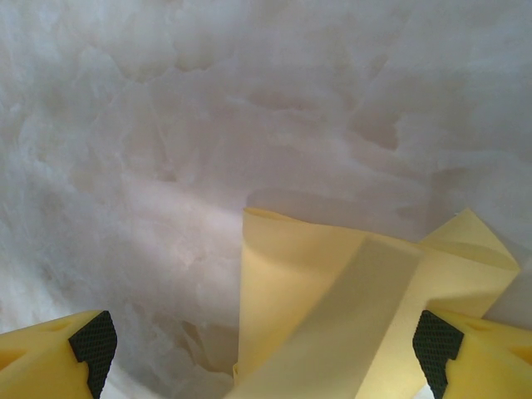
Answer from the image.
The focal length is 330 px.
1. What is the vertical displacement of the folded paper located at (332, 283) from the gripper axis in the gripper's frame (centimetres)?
up 0.7 centimetres
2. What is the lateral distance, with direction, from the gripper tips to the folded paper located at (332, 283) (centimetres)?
right 2.0 centimetres
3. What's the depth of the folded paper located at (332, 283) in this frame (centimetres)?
10.0 centimetres
